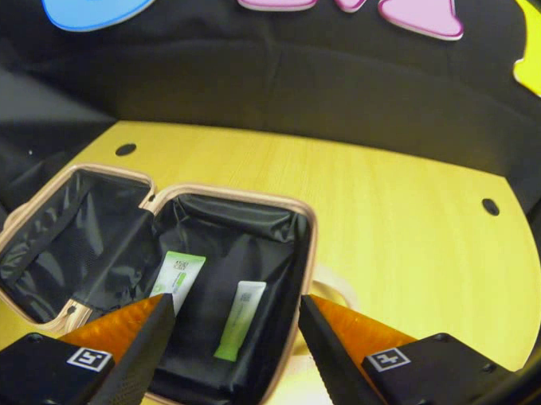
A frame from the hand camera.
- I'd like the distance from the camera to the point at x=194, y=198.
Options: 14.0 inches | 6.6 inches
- 14.0 inches
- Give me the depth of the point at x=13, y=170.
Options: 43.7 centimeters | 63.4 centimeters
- 43.7 centimeters
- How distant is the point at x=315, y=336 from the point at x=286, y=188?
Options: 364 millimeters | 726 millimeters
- 364 millimeters
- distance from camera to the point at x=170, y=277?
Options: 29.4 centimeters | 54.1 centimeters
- 29.4 centimeters
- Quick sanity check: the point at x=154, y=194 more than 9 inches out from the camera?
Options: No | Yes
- Yes
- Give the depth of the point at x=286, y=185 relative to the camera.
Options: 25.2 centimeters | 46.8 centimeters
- 46.8 centimeters
